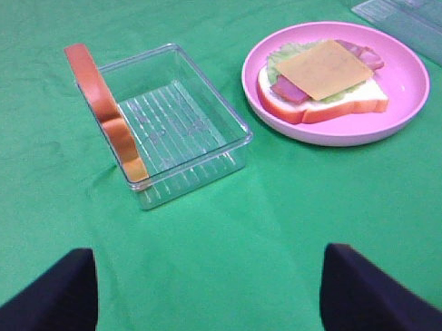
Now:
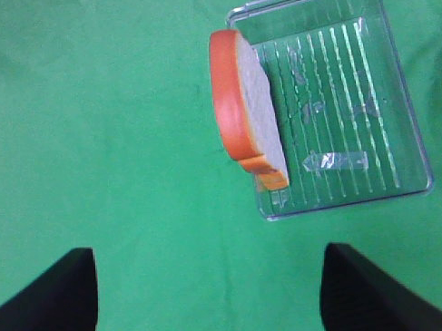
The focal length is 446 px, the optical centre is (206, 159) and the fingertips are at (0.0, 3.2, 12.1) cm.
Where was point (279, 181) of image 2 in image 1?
[141, 174]
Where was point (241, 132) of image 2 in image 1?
[105, 98]
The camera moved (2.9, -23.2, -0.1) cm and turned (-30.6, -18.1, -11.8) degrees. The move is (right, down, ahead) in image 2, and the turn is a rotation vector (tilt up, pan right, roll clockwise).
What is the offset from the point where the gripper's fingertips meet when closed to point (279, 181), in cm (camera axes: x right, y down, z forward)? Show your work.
In image 1: (141, 174)
Lens distortion: small
Corrected for the turn = (141, 174) rotated by (30.6, 18.1, 11.8) degrees = (313, -86)
Shift in y = -86 - 181 = -267 px
Pixels from centre = -86 - 159 = -245 px
Depth = (focal length · move down - pixels from centre · move ahead) / shift = (446 · (-23.2) - (-245) · (-0.1)) / (-267) = (-10347.2 - 24.5) / (-267) = -10371.7 / (-267) = 38.8 cm
Right of the camera = (x - centre x) · depth / focal length = (279 - 206) · 38.8 / 446 = 6.4 cm
Down from the camera = (y - centre y) · depth / focal length = (181 - 159) · 38.8 / 446 = 1.9 cm
Offset = (right, down, depth) - fingertips = (6.4, 1.9, 38.8) - (0.0, 3.2, 12.1) = (6.4, -1.3, 26.7) cm
If I closed now, would that point be between the fingertips? no
